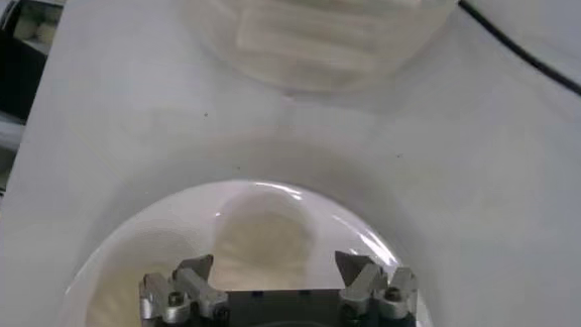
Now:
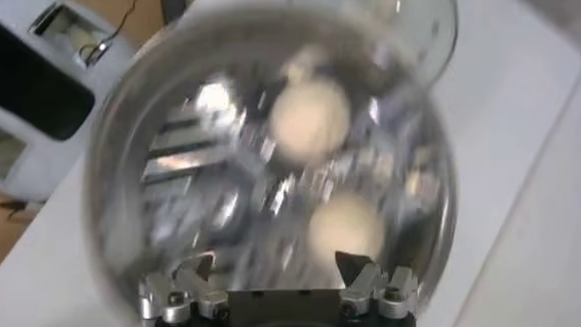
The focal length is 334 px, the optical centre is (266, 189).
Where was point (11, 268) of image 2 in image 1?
[33, 156]
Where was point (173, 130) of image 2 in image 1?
out of view
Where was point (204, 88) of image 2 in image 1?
out of view
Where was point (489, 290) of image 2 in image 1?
out of view
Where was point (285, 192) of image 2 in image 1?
out of view
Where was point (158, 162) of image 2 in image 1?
out of view
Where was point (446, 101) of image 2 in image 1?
out of view
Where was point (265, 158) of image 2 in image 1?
out of view
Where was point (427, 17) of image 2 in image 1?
out of view
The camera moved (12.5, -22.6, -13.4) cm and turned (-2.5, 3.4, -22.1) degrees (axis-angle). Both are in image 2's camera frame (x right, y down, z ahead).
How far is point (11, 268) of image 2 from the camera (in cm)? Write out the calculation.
Match in image 1: (33, 156)
Lens distortion: small
Without the rotation = (33, 156) rotated by (2.5, -3.4, 22.1) degrees = (34, 46)
Shift in y = 46 − 268 = -222 px
Pixels from centre = 46 − 189 = -143 px
Depth = (focal length × move down − pixels from centre × move ahead) ÷ shift = (334 × (-22.6) − (-143) × (-13.4)) ÷ (-222) = (-7548.4 − 1916.2) ÷ (-222) = -9464.6 ÷ (-222) = 42.6 cm
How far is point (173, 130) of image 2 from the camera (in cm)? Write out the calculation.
Match in image 1: out of view, so can't triangulate
Estimated depth ≈ 31.6 cm
